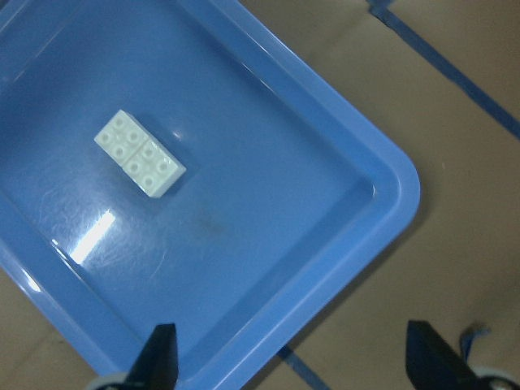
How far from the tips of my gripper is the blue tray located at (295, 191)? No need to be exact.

That's about 6 in.

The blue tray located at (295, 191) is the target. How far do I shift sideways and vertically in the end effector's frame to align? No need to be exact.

It's 1 in right and 2 in up in the gripper's frame.

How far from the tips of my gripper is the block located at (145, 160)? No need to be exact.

That's about 7 in.

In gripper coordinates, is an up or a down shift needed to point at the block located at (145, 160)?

For pointing at the block located at (145, 160), the required vertical shift in gripper coordinates is up.

